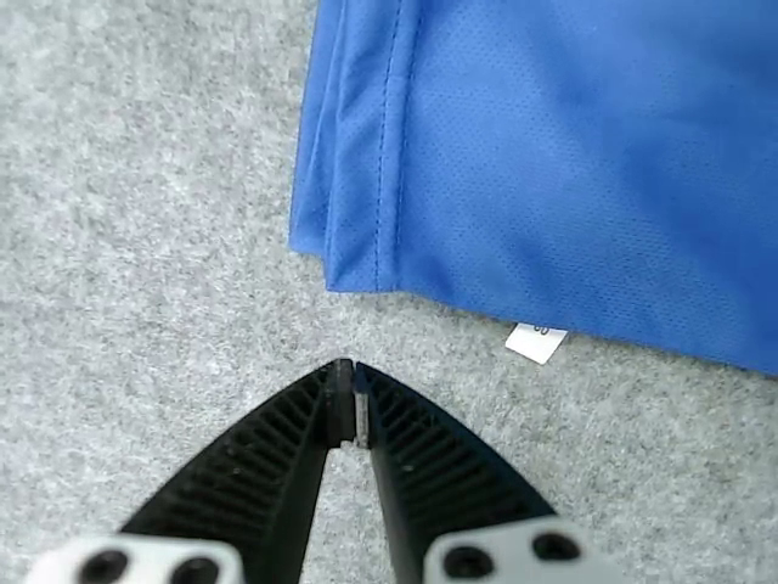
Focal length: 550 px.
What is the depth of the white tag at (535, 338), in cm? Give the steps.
True size ≈ 1.4 cm
Endpoints: (512, 327), (556, 349)
Apparent size = √((556 - 512)² + (349 - 327)²) = 49 px
Distance from the camera = focal length · true size / apparent size = 550 · 1.4 / 49 = 15.7 cm
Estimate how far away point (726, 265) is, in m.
0.142
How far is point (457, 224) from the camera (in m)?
0.144
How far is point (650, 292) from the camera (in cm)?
14.5
